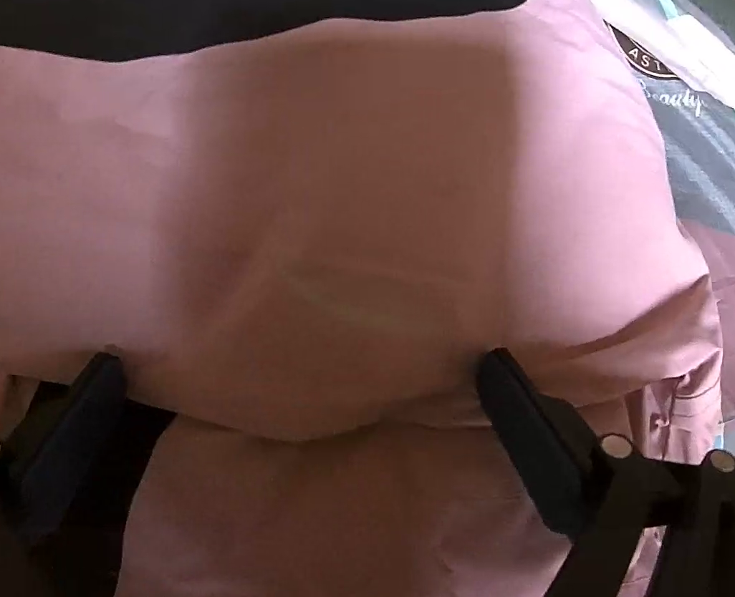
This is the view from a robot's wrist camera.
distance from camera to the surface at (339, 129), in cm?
Depth: 10.4 cm.
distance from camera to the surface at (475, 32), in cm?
11.4 cm.
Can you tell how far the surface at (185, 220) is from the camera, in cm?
It's about 9.6 cm away.
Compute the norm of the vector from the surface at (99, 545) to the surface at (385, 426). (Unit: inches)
That's roughly 3.1 in.
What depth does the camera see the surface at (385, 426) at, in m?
Roughly 0.108 m.
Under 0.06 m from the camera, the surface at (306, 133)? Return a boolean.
False
